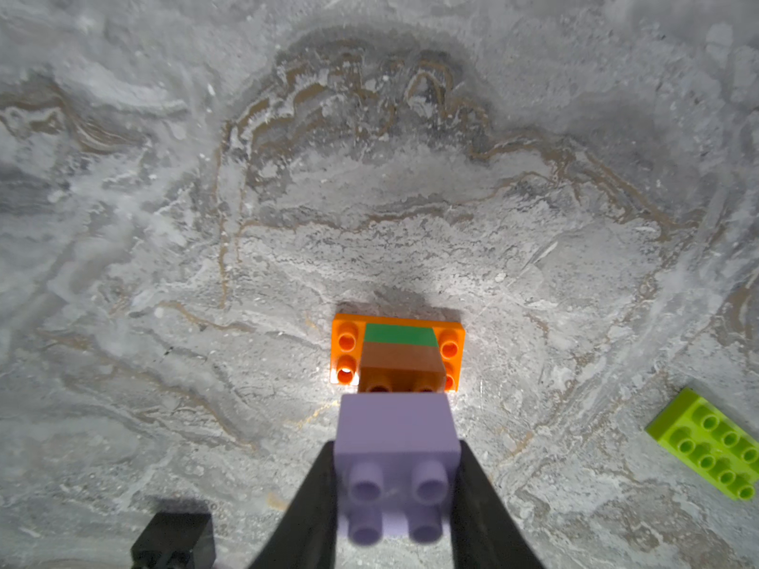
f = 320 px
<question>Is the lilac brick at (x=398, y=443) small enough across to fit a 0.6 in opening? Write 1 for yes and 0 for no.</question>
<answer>0</answer>
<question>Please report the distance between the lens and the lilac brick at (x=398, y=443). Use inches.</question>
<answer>3.1 in</answer>
